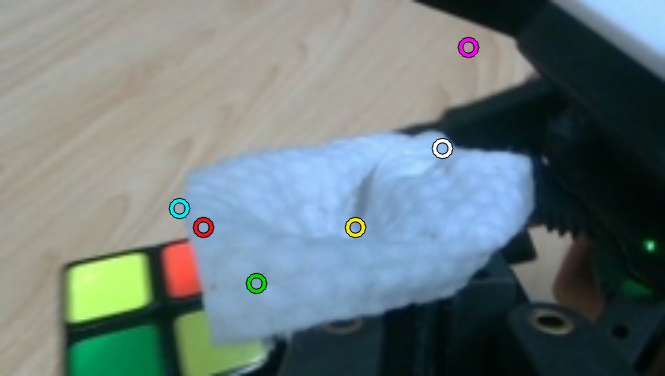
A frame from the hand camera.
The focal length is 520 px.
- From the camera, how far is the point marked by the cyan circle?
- about 0.260 m
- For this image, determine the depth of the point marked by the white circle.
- about 0.099 m
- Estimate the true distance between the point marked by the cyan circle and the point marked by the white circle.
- about 0.188 m
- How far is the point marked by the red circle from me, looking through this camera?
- about 0.084 m
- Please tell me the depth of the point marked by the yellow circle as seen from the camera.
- about 0.092 m
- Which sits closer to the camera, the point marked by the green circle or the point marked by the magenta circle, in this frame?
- the point marked by the green circle
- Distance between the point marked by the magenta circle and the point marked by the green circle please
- about 0.345 m
